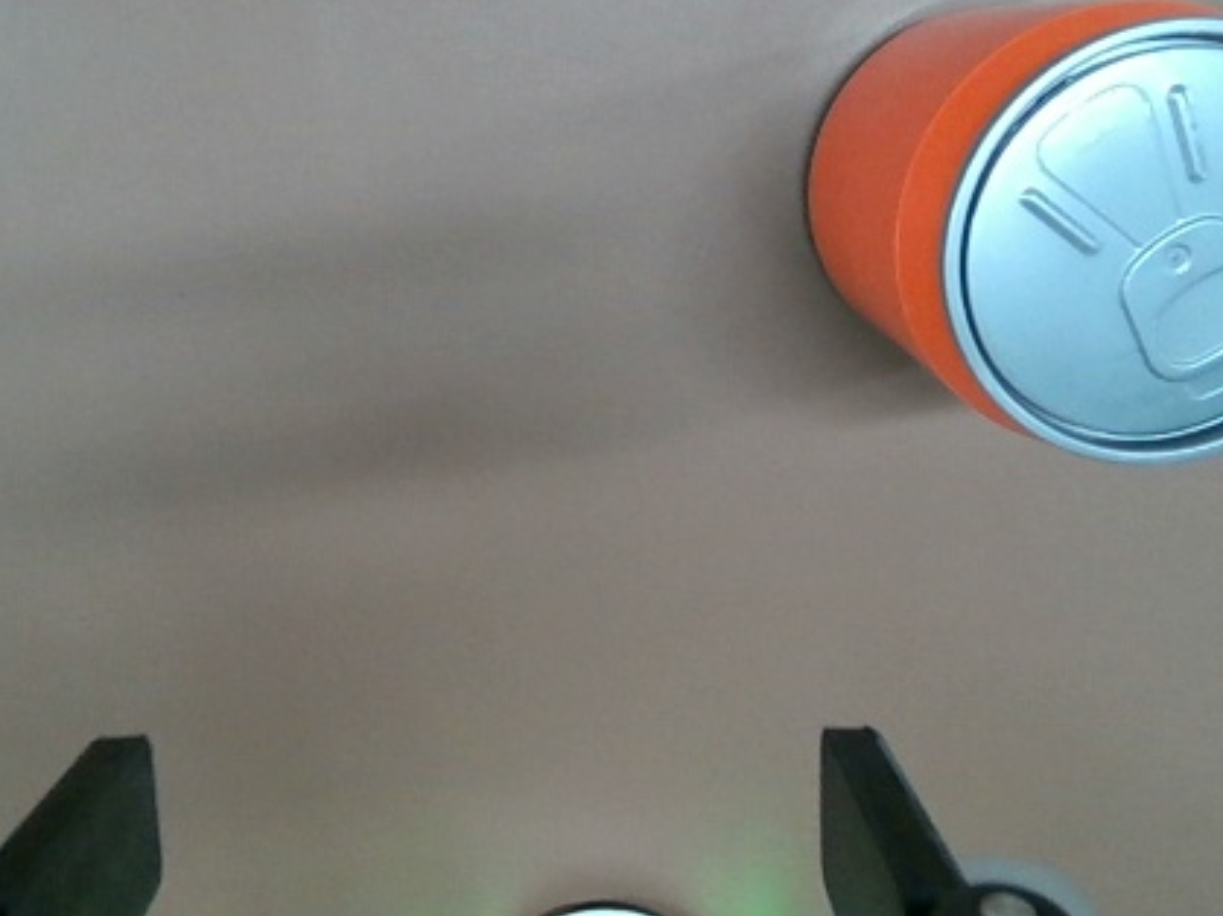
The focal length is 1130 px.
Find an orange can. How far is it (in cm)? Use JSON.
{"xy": [1113, 214], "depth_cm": 41.0}
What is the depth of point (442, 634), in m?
0.672
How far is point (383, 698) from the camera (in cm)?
68.3
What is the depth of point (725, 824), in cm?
70.4
